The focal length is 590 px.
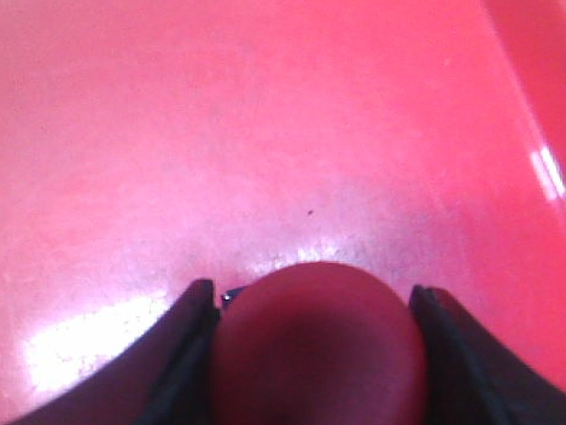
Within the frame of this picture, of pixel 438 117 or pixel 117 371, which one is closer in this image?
pixel 117 371

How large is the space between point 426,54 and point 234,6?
0.072m

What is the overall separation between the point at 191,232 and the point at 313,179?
4.5cm

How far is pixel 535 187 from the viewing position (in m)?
0.210

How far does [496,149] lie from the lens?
21.1 cm

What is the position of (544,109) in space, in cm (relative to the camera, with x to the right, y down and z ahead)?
(9.3, -3.7, 20.6)

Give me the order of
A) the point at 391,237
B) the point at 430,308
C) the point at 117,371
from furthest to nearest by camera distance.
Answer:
the point at 391,237 → the point at 430,308 → the point at 117,371

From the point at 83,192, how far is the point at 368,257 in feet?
0.318

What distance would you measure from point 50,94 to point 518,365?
0.174 meters

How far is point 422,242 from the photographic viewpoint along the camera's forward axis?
20.4 centimetres

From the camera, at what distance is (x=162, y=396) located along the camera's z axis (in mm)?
82

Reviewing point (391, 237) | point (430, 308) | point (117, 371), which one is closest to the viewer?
point (117, 371)

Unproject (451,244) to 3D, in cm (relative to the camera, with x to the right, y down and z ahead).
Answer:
(5.9, 1.1, 20.4)

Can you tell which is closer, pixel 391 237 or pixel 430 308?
pixel 430 308

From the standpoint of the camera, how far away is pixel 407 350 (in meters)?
0.103

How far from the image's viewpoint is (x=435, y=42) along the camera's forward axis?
0.216 metres

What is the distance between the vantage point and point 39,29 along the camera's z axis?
20.8 cm

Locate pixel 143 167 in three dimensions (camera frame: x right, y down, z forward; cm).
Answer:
(-4.7, -1.5, 20.2)

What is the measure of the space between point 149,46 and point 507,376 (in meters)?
0.169

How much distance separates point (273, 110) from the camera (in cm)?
20.8

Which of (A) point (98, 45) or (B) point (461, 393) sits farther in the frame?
(A) point (98, 45)

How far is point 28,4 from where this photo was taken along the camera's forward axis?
0.687 ft

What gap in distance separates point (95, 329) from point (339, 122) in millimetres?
106
